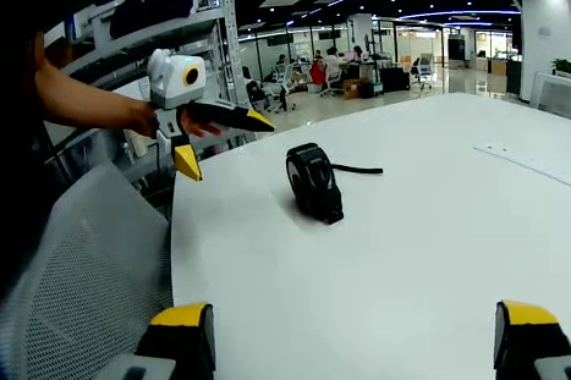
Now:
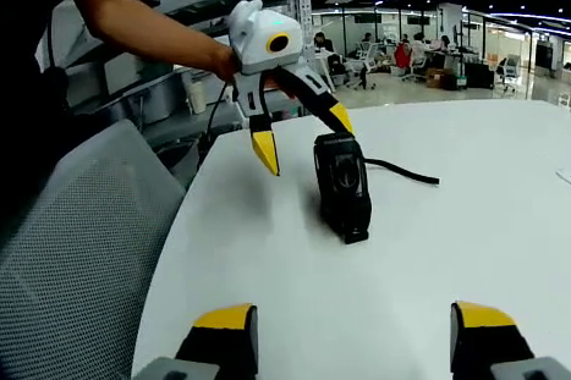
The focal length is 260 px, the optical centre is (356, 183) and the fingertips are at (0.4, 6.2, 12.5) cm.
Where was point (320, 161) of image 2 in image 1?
[297, 167]
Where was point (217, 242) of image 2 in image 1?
[220, 250]
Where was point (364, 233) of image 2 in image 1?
[341, 214]
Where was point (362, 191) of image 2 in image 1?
[332, 183]
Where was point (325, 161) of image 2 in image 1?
[302, 166]
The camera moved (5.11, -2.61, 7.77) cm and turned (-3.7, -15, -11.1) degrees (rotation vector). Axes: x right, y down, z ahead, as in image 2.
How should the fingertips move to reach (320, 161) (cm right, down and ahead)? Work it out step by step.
Same point in image 1: (297, 167)
Lens distortion: small
With the camera's turn undone = (297, 167) rotated by (3.7, 15, 11.1) degrees = (371, 146)
Parallax in x = 371 - 320 = 51 px
Pixels from centre = 371 - 356 = 15 px
Depth = (focal length * move right - pixels from centre * move ahead) / parallax = (260 * 5.11 - 15 * 7.77) / 51 = (1328.6 - 116.55) / 51 = 1212.05 / 51 = 23.8 cm
Right of the camera = (x - centre x) * depth / focal length = (320 - 356) * 23.8 / 260 = -3.3 cm
Down from the camera = (y - centre y) * depth / focal length = (161 - 183) * 23.8 / 260 = -2.0 cm
From the fingertips = (right, down, depth) - fingertips = (-3.3, -2.0, 23.8) - (0.4, 6.2, 12.5) = (-3.7, -8.2, 11.3) cm
Between the fingers? no
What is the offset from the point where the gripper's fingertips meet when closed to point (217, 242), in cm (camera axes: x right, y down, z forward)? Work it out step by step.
Same point in image 1: (220, 250)
Lens distortion: significant, but it mostly cancels in the depth
With the camera's turn undone = (220, 250) rotated by (3.7, 15, 11.1) degrees = (291, 209)
Parallax in x = 291 - 217 = 74 px
Pixels from centre = 291 - 356 = -65 px
Depth = (focal length * move right - pixels from centre * move ahead) / parallax = (260 * 5.11 - (-65) * 7.77) / 74 = (1328.6 - (-505.05)) / 74 = 1833.65 / 74 = 24.8 cm
Right of the camera ~ -15.1 cm
Down from the camera ~ 6.4 cm
From the fingertips = (right, down, depth) - fingertips = (-15.1, 6.4, 24.8) - (0.4, 6.2, 12.5) = (-15.5, 0.2, 12.3) cm
Between the fingers? no
